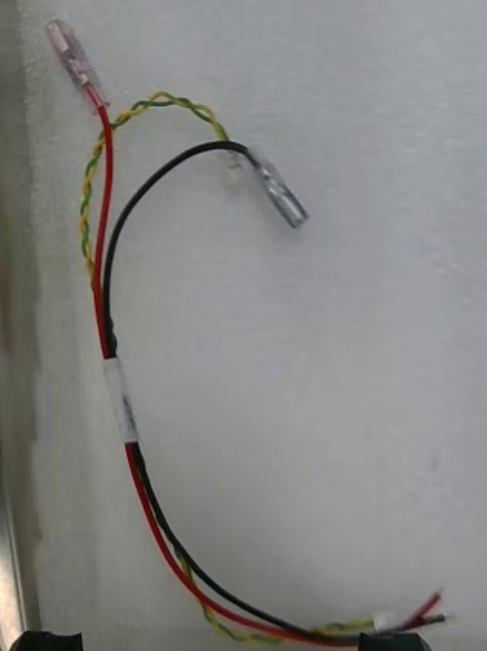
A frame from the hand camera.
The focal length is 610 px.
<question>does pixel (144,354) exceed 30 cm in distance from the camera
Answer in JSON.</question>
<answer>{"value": false}</answer>
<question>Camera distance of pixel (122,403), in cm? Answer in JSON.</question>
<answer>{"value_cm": 17.0}</answer>
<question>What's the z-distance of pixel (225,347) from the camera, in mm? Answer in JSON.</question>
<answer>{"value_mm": 164}</answer>
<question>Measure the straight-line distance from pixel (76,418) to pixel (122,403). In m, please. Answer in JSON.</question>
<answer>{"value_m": 0.015}</answer>
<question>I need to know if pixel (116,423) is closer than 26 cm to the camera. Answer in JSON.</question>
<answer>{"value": true}</answer>
